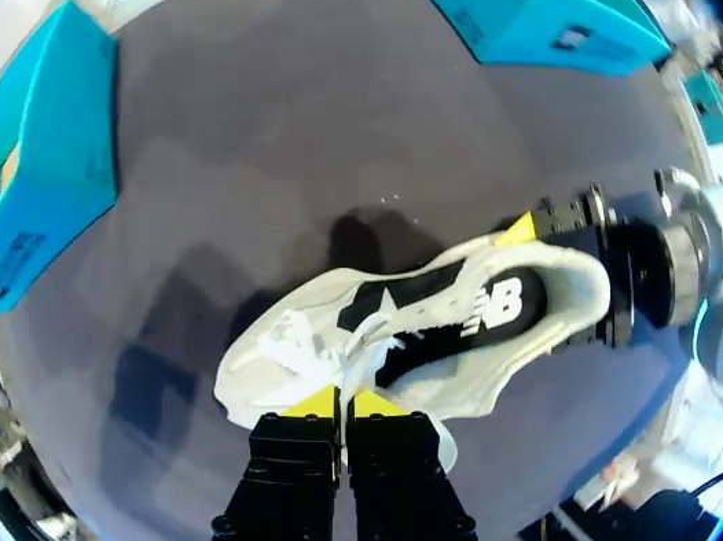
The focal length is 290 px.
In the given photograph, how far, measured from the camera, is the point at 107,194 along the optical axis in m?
0.201

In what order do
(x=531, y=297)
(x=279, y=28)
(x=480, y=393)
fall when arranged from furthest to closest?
(x=279, y=28)
(x=531, y=297)
(x=480, y=393)

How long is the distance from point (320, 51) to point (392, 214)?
0.604 ft

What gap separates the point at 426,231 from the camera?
0.240 meters

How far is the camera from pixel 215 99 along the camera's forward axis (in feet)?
0.728

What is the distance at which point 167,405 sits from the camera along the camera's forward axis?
0.747ft

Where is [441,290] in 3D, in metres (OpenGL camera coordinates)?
(0.044, -0.011, -0.155)

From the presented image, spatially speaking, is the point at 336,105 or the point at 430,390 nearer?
the point at 430,390

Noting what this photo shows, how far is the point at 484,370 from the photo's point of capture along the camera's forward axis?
17.3 cm

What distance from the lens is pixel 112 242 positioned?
0.713 ft

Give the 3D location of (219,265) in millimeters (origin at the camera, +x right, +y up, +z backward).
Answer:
(-121, 4, -228)

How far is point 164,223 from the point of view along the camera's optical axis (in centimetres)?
22.2

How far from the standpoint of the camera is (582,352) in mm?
259

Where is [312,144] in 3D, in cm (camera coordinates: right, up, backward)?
(-4.1, 10.8, -23.1)

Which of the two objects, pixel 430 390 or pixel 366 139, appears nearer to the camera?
pixel 430 390

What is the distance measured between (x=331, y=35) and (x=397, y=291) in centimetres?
26.7

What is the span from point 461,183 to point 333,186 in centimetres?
11.3

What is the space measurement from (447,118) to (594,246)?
22.0 centimetres

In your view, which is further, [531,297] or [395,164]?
[395,164]

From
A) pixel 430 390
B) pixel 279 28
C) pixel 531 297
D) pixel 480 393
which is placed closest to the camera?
pixel 480 393

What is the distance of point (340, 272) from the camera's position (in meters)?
0.229

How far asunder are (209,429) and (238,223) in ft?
0.677

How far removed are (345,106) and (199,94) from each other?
0.151 m
